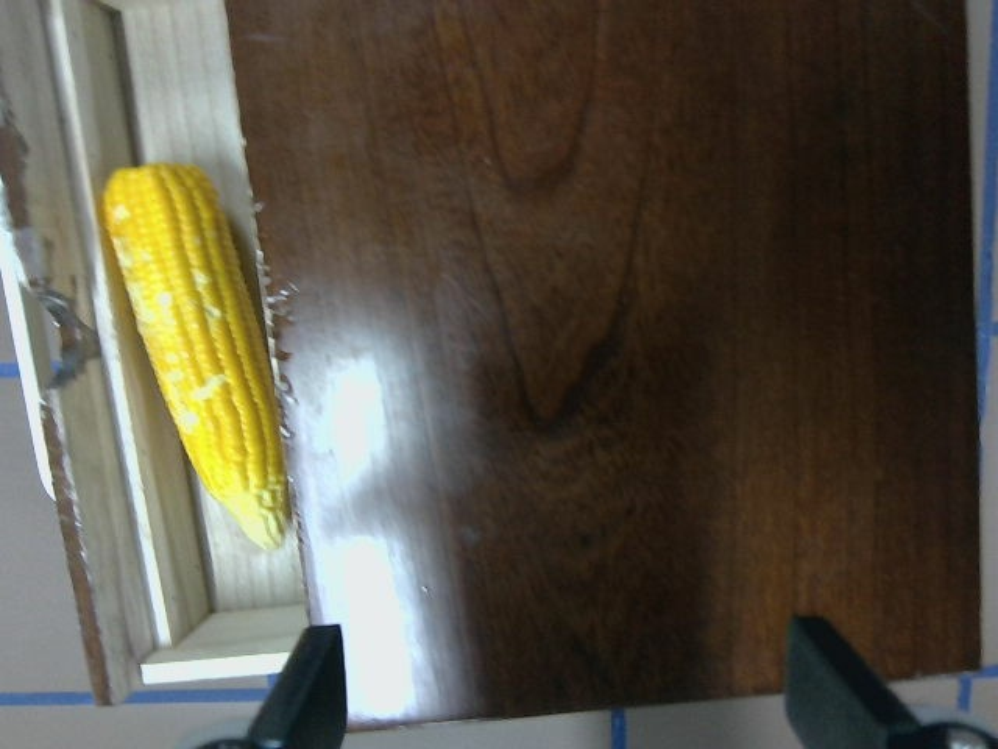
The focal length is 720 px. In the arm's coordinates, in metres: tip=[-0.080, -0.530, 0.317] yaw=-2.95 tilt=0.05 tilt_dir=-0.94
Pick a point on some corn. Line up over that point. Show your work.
Corn: at (164, 222)
Spot straight below the gripper: (545, 509)
Error right in the image ≈ -0.156 m
Error up in the image ≈ 0.116 m
Image right, in the arm's axes = (cos(yaw), sin(yaw)) = (cos(-2.95), sin(-2.95)) = (-0.982, -0.190)
Image up, in the arm's axes = (-sin(yaw), cos(yaw)) = (0.190, -0.982)
Move = error right · image right + error up · image up = -0.156 · (-0.982, -0.190) + 0.116 · (0.190, -0.982) = (0.175, -0.084) m
New position = tip + move = (-0.080, -0.530) + (0.175, -0.084) = (0.095, -0.614) m
Length of the move = √(0.175² + (-0.084)²) = 0.194 m
Lined up already (within 0.02 m)? 0.194 ≥ 0.02, so no
